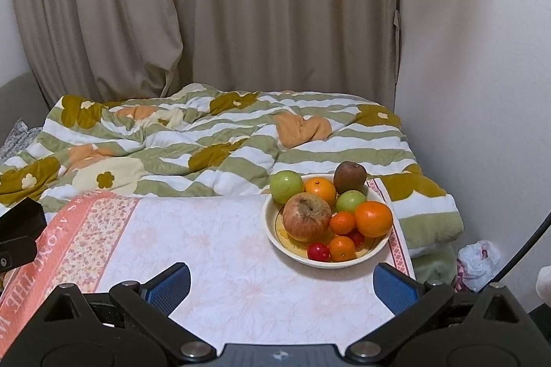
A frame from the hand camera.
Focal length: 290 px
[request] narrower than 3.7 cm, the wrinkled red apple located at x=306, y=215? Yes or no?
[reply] no
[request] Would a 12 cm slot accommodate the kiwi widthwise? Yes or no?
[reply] yes
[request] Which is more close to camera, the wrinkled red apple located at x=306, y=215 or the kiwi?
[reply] wrinkled red apple
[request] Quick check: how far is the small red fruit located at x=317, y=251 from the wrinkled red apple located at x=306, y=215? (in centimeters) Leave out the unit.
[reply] 5.2
